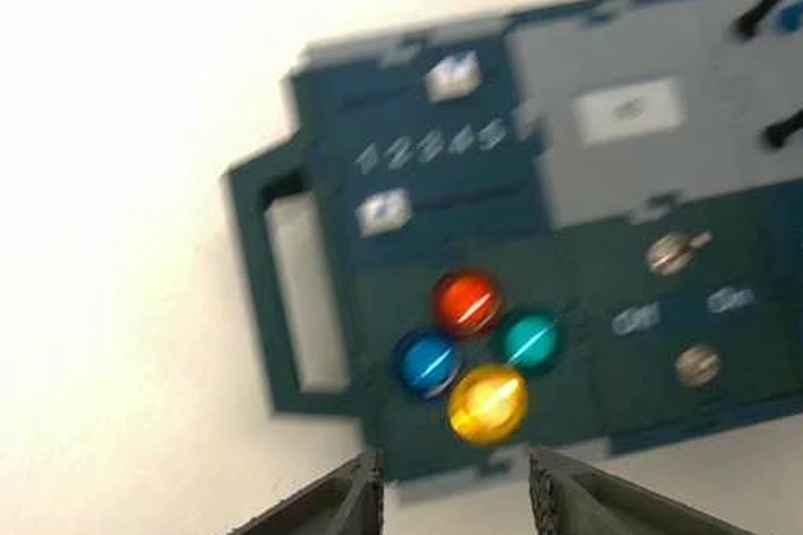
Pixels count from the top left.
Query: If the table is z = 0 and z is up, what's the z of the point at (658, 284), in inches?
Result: 3.4 in
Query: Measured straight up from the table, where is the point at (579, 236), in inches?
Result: 3.4 in
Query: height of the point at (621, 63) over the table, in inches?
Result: 3.4 in
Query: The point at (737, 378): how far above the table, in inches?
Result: 3.4 in
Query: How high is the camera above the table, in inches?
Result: 16.0 in
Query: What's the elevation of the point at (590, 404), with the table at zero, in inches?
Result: 3.5 in
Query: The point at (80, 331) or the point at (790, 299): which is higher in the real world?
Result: the point at (790, 299)
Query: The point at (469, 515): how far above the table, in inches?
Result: 0.0 in
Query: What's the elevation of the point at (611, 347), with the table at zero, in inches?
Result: 3.4 in
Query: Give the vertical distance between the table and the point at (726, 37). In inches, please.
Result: 3.4 in
